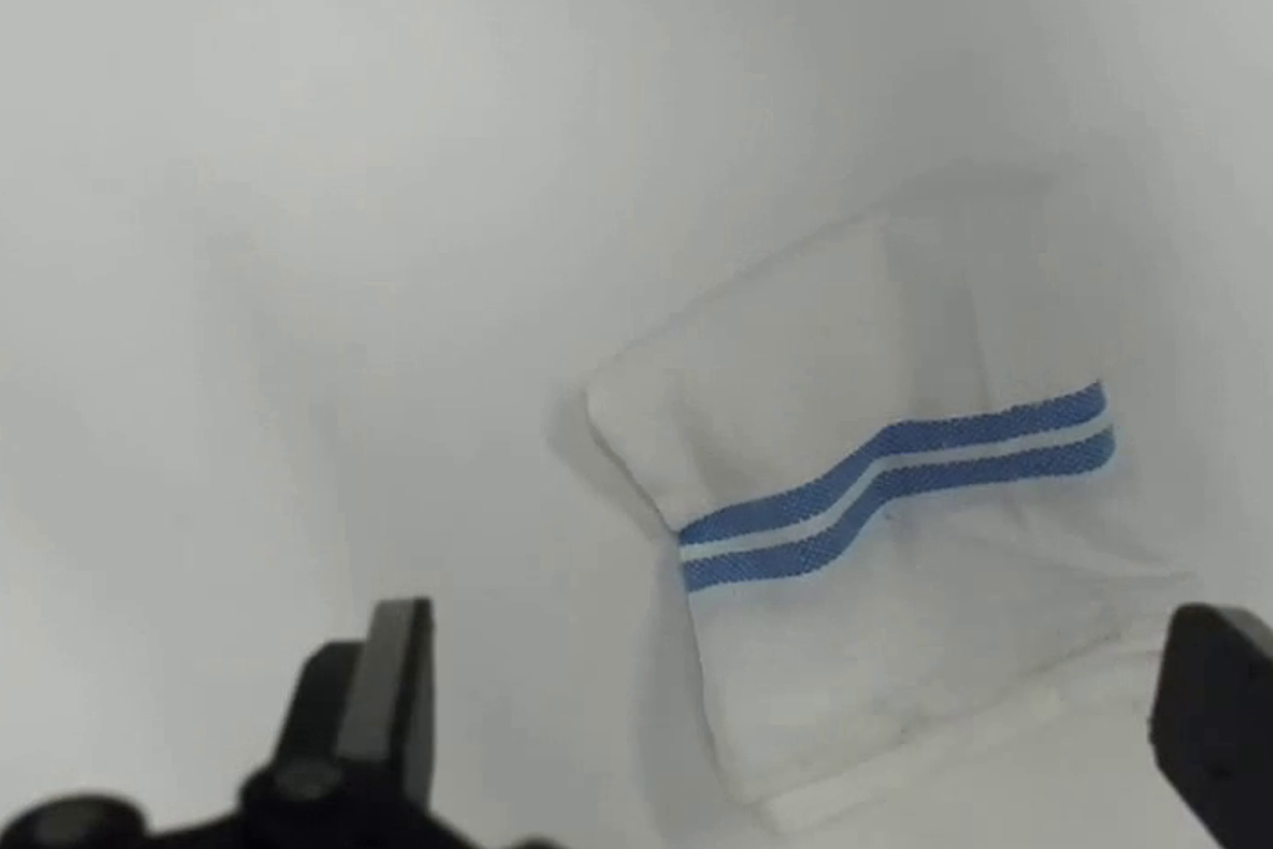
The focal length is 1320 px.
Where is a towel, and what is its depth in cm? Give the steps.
Location: (856, 423)
Edge pixels: (805, 240), (992, 741)
Span in the image = √((992 - 805)² + (741 - 240)²) = 535 px
Actual span ≈ 17.6 cm
Depth = focal length · actual span / span in the image = 1320 · 17.6 / 535 = 43.4 cm
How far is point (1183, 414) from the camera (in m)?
0.405
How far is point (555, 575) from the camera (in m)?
0.435
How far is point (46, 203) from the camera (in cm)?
41.3
